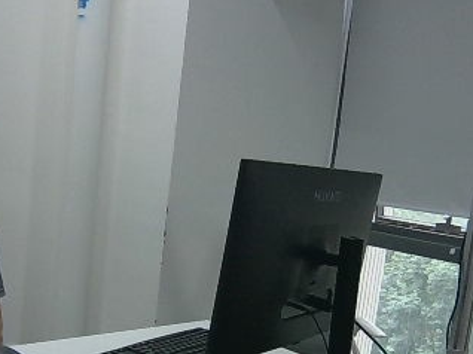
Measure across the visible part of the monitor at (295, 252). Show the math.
Actual size ≈ 31.3 cm
Opposite edges: (279, 346), (310, 167)
Apparent size = √((310 − 279)² + (346 − 167)²) = 182 px
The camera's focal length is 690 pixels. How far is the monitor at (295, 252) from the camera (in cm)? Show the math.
Depth = focal length × actual size ÷ apparent size = 690 × 31.3 ÷ 182 = 118.7 cm
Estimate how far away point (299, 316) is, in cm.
124.0
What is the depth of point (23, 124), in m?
2.68
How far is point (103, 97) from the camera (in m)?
2.57
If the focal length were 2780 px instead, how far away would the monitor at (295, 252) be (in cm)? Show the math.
Depth = focal length × actual size ÷ apparent size = 2780 × 31.3 ÷ 182 = 478.1 cm
